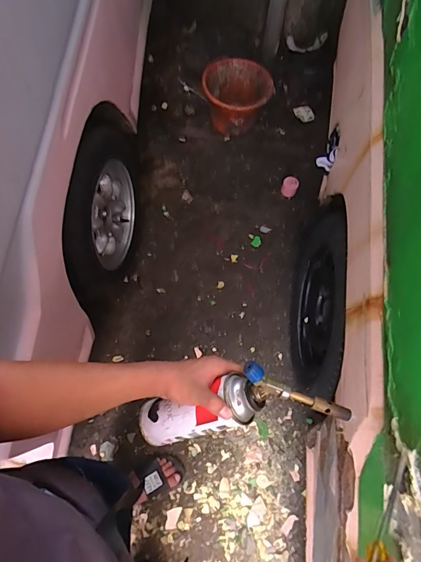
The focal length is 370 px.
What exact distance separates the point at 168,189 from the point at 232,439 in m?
0.938

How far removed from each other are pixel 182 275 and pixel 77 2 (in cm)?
84.3

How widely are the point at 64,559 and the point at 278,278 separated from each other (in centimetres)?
114.6

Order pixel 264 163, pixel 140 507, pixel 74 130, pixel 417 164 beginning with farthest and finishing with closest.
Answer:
pixel 264 163 > pixel 140 507 > pixel 74 130 > pixel 417 164

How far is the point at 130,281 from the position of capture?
4.429 ft

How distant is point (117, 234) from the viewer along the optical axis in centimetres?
118.6

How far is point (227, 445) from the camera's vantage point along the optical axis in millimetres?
1188

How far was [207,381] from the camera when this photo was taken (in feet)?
1.535

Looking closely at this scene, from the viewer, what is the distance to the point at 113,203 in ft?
3.753

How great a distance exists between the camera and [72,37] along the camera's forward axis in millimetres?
713

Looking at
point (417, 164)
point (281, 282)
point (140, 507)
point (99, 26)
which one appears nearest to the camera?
point (417, 164)

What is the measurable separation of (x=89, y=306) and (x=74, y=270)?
171mm

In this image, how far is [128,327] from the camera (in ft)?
4.448

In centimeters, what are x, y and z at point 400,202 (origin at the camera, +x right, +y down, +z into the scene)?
(29.3, -12.2, 56.9)

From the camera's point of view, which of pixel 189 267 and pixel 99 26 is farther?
pixel 189 267

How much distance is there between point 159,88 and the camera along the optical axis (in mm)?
1492

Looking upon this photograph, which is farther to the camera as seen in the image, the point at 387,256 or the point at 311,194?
the point at 311,194

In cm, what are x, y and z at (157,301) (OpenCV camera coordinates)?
(-19.5, 7.6, 135.2)

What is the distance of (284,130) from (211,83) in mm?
355

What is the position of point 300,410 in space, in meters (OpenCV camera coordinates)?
(0.299, 0.427, 1.216)

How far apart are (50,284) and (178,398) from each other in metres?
0.515

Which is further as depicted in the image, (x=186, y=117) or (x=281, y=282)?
(x=186, y=117)

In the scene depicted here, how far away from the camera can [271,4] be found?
1430 mm
